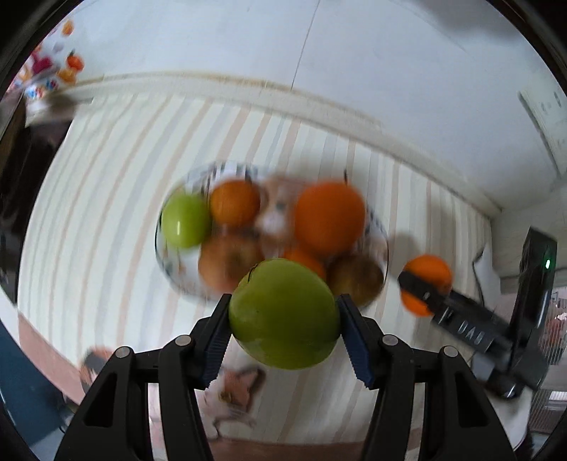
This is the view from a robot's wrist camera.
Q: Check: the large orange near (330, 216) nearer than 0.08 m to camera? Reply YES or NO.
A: NO
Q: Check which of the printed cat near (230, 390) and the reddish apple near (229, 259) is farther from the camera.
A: the printed cat
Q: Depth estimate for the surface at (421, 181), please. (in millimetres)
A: about 322 mm
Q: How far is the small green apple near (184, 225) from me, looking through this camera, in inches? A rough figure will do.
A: about 7 in
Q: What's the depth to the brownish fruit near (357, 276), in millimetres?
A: about 200 mm
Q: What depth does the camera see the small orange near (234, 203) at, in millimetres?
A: about 200 mm
